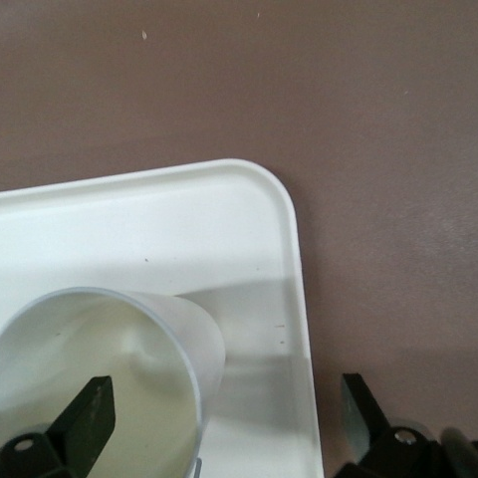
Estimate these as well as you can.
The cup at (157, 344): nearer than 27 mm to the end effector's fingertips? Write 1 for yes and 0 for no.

0

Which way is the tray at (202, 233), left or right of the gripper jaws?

left

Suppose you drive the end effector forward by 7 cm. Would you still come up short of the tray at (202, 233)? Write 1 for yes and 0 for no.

0

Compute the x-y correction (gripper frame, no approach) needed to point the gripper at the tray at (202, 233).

left 15 mm, then up 59 mm

